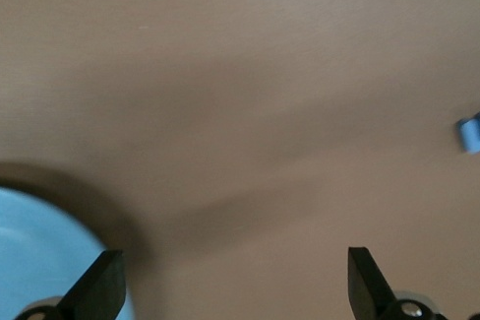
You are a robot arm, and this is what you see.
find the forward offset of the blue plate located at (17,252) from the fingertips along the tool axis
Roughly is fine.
9 cm.
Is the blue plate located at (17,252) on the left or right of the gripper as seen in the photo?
Left.
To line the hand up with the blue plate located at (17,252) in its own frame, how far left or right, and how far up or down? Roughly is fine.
Left: 15 cm, then down: 4 cm.
